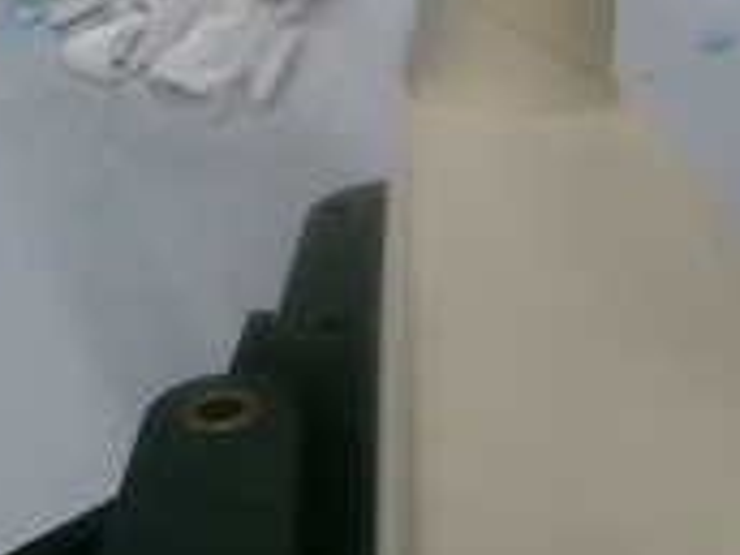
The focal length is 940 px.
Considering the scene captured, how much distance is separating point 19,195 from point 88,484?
95mm

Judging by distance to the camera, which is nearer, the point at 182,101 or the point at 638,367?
the point at 638,367

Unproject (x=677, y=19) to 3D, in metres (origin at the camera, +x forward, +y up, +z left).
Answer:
(0.247, 0.070, -0.084)

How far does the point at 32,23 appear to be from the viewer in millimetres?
310

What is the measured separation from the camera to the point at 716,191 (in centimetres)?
21.2

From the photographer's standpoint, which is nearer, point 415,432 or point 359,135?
point 415,432

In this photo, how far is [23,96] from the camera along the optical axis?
0.944 feet

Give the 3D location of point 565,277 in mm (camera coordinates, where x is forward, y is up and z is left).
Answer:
(83, 0, -18)

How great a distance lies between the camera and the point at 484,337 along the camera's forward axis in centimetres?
8.0

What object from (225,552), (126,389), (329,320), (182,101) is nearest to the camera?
(225,552)

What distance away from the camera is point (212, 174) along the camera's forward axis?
0.250 m

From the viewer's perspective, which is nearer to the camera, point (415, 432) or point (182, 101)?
point (415, 432)

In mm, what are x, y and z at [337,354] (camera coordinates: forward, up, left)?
(82, -7, 3)

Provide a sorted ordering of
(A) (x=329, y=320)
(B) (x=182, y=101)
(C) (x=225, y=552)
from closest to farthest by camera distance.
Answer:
(C) (x=225, y=552), (A) (x=329, y=320), (B) (x=182, y=101)

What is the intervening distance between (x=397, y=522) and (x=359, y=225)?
0.125 feet

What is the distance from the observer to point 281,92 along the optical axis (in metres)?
0.263

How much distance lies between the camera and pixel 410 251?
0.086 metres

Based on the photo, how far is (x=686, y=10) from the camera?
0.814 ft

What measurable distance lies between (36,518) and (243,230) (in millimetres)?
81

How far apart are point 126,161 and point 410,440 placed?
8.04 inches

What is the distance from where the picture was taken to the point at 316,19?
0.279 metres

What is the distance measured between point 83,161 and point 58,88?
0.120 ft
